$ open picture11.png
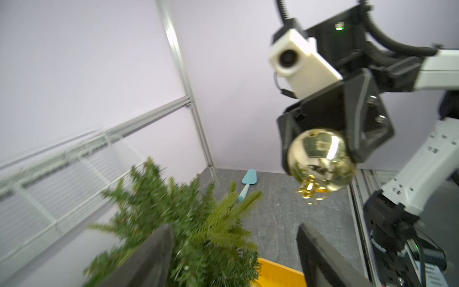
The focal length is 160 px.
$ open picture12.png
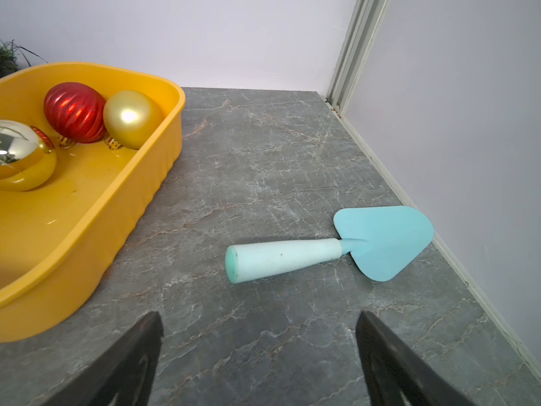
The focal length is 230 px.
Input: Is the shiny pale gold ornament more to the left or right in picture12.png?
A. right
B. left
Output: B.
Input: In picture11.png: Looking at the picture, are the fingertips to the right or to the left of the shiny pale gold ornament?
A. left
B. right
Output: A.
